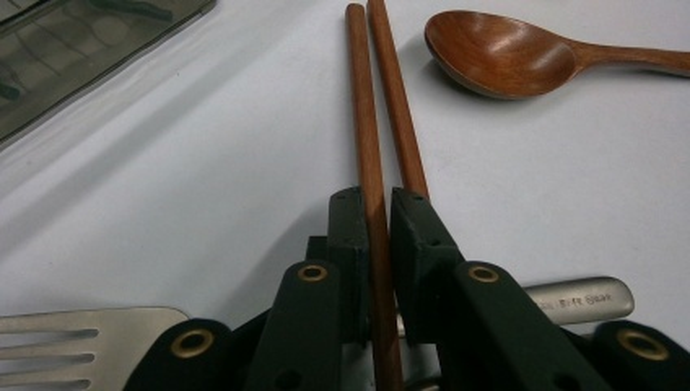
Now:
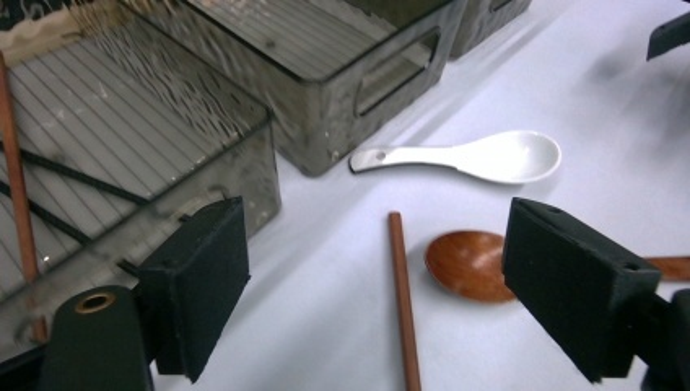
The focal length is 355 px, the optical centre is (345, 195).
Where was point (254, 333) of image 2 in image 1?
[187, 145]
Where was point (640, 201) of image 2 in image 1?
out of view
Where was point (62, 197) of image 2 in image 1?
out of view
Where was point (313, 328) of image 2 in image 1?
[273, 137]
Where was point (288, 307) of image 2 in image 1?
[236, 113]
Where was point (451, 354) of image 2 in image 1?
[466, 162]
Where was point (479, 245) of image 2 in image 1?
[498, 23]
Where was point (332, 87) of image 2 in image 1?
out of view
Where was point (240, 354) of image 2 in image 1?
[167, 172]
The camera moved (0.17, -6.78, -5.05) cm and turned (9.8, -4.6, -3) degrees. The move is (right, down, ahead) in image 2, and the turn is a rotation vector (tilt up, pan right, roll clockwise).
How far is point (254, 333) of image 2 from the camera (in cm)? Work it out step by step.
In image 1: (187, 145)
Lens distortion: small
Corrected for the turn = (187, 145) rotated by (-9.8, 4.6, 3) degrees = (223, 200)
Shift in y = 200 - 333 = -133 px
Pixels from centre = 200 - 195 = 5 px
Depth = (focal length * move down - pixels from centre * move ahead) / shift = (355 * (-6.78) - 5 * (-5.05)) / (-133) = (-2406.9 - (-25.25)) / (-133) = -2381.65 / (-133) = 17.9 cm
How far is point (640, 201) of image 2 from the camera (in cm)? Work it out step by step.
In image 1: out of view, so can't triangulate
Estimated depth: about 24.0 cm
